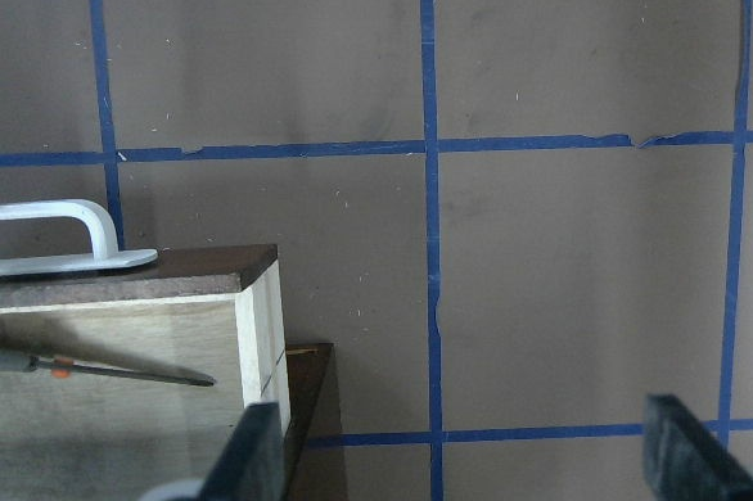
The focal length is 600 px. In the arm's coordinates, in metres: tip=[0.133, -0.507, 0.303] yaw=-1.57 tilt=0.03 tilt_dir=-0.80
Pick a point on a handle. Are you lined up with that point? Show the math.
Handle: at (84, 211)
Spot straight below the gripper: (424, 238)
Offset right in the picture ~ -0.197 m
Offset up in the picture ~ 0.038 m
Picture right, in the arm's axes = (cos(yaw), sin(yaw)) = (cos(-1.57), sin(-1.57)) = (0.001, -1.000)
Picture up, in the arm's axes = (-sin(yaw), cos(yaw)) = (1.000, 0.001)
Move = offset right * picture right + offset up * picture up = -0.197 * (0.001, -1.000) + 0.038 * (1.000, 0.001) = (0.038, 0.197) m
Target = tip + move = (0.133, -0.507) + (0.038, 0.197) = (0.171, -0.310) m
Length of the move = sqrt(0.038**2 + 0.197**2) = 0.201 m
Lined up (within 0.02 m)? 0.201 >= 0.02, so no
